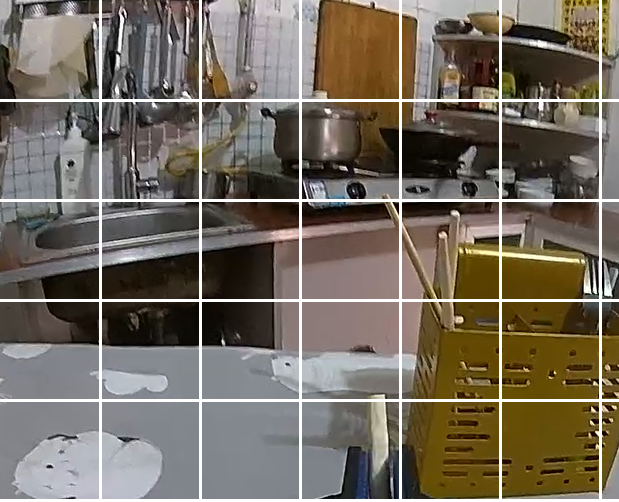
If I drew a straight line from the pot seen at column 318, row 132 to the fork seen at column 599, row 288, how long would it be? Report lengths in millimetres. approximately 1076 mm
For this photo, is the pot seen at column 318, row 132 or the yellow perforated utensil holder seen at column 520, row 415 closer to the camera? the yellow perforated utensil holder
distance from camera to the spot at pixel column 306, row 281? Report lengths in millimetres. approximately 1232 mm
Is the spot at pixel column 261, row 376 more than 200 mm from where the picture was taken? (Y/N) Y
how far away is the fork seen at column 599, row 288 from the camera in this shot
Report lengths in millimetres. approximately 347 mm
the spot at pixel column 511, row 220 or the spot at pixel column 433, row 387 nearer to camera the spot at pixel column 433, row 387
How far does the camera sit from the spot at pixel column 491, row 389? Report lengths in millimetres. approximately 296 mm
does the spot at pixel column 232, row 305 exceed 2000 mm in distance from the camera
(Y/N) N
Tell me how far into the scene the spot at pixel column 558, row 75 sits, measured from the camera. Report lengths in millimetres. approximately 1884 mm
